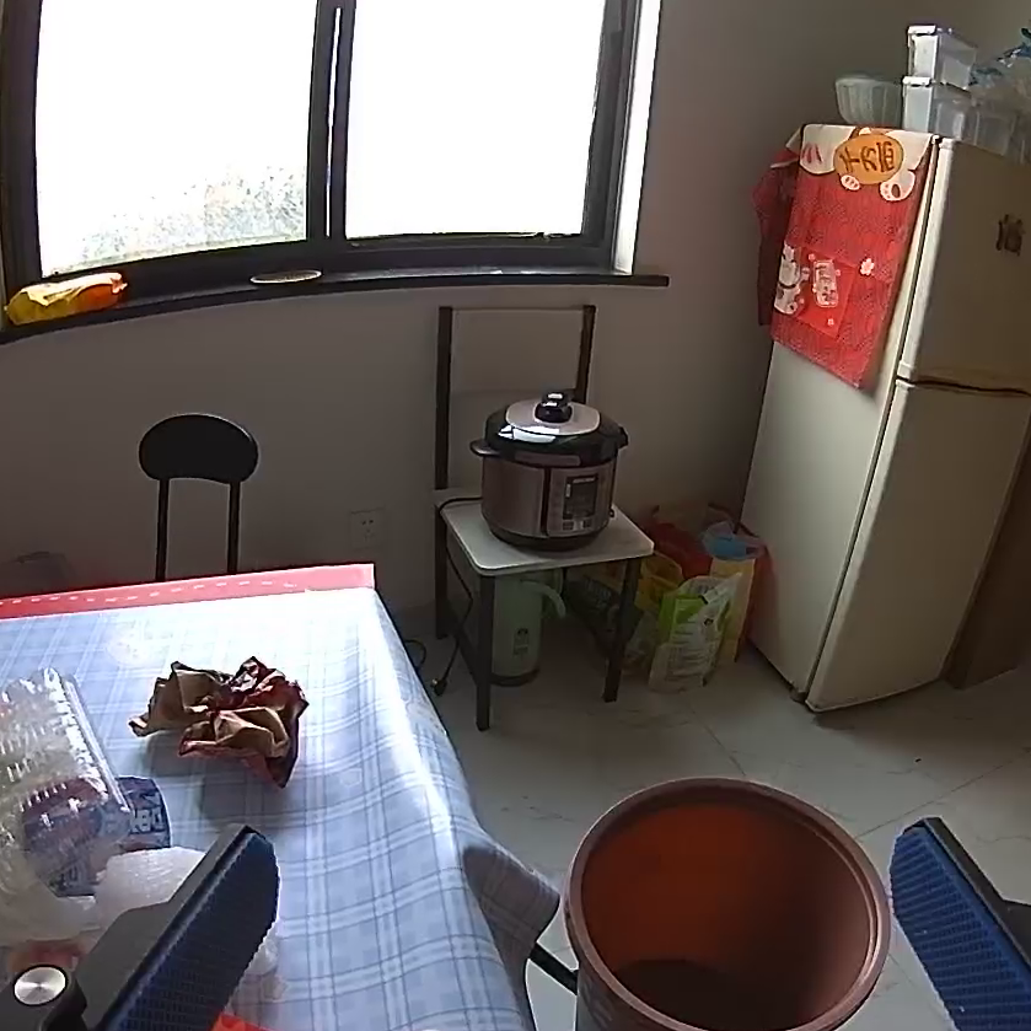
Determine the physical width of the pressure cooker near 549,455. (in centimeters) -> 27.0 centimeters.
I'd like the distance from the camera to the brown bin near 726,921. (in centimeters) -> 69.2 centimeters.
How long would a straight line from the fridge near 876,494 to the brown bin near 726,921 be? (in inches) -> 42.1 inches.
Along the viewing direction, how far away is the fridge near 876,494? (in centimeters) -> 147.7 centimeters.
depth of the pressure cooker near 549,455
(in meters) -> 1.382 meters.
